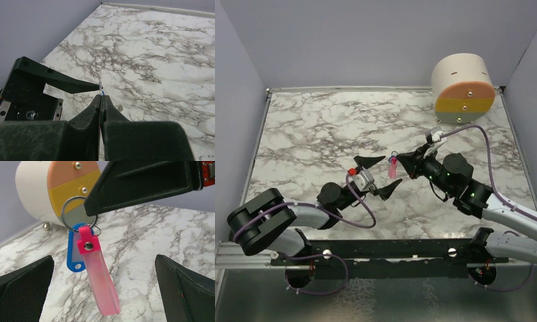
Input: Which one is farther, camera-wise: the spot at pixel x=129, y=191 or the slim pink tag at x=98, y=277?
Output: The slim pink tag at x=98, y=277
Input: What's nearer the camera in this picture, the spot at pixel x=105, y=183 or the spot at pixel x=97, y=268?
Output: The spot at pixel x=105, y=183
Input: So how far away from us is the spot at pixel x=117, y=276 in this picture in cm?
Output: 40.6 cm
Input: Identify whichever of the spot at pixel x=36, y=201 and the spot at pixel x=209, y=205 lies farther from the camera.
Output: The spot at pixel x=209, y=205
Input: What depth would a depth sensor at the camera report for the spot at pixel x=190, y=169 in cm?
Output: 11.5 cm
